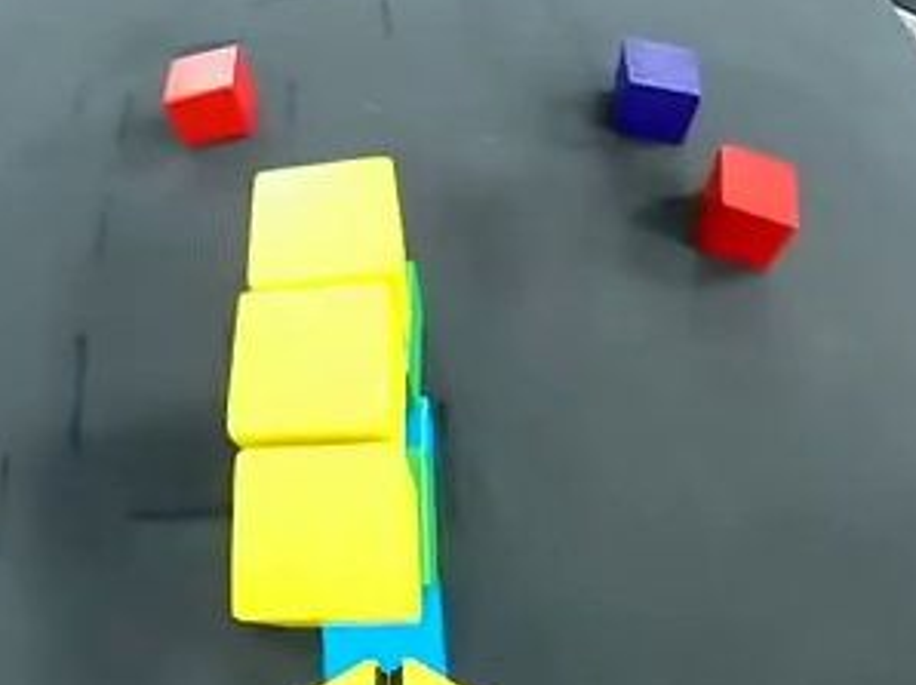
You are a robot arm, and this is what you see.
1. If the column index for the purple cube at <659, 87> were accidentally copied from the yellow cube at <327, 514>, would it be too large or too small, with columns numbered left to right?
too small
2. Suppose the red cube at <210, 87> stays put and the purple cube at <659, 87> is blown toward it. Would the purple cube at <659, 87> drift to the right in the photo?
no
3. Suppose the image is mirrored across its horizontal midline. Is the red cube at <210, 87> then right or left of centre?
left
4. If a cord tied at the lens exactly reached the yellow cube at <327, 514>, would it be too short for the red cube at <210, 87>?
yes
